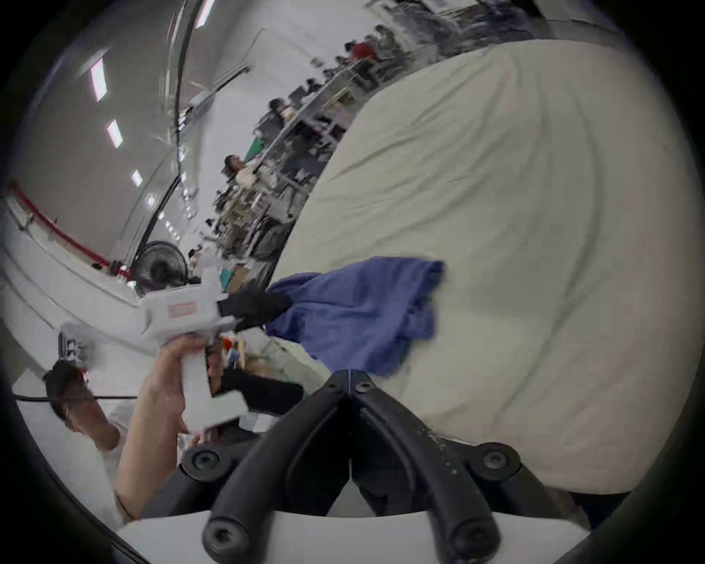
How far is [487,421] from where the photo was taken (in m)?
0.163

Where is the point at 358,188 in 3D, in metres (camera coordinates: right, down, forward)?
(0.017, -0.267, 0.555)

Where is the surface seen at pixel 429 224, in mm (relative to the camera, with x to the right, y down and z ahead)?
(130, -99, 332)

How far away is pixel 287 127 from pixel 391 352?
4.950ft

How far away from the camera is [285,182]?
2.129m

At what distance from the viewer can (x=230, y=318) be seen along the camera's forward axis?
24.0 centimetres

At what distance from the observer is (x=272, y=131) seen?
5.536ft

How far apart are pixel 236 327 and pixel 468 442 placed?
0.328 meters

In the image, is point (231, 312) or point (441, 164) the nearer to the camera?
point (231, 312)

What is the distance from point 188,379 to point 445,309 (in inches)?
13.67

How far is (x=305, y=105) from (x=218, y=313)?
148.4 cm

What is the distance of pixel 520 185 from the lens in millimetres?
224

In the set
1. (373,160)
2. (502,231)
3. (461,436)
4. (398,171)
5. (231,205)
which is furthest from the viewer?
(231,205)

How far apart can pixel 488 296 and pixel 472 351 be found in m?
0.071

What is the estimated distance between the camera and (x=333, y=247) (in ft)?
1.746

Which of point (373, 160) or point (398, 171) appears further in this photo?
point (373, 160)

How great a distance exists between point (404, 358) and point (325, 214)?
1.698ft

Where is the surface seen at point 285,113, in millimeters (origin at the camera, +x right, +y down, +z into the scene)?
(-694, -1737, 1611)

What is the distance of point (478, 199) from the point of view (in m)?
0.276

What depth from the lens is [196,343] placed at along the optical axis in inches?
8.23

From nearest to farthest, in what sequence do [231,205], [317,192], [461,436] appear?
1. [461,436]
2. [317,192]
3. [231,205]

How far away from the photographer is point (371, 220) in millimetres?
452
